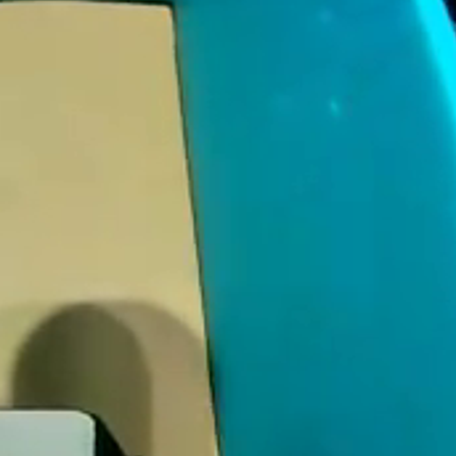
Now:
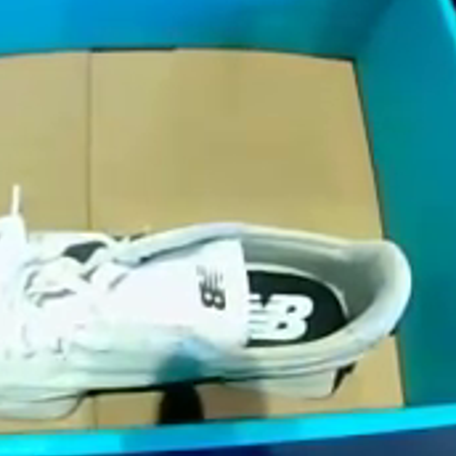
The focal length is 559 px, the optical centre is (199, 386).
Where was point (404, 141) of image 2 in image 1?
[259, 153]
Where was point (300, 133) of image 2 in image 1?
[57, 147]
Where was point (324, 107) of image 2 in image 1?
[114, 82]
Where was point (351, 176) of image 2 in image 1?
[157, 225]
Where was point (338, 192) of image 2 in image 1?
[127, 262]
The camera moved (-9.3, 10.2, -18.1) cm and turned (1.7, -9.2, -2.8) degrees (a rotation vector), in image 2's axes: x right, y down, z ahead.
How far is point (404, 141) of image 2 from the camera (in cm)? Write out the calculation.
Same point in image 1: (259, 153)
Lens distortion: too large to triangulate
Depth ≈ 33.7 cm
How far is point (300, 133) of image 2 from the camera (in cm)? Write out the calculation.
Same point in image 1: (57, 147)
Lens distortion: too large to triangulate
Depth ≈ 38.0 cm
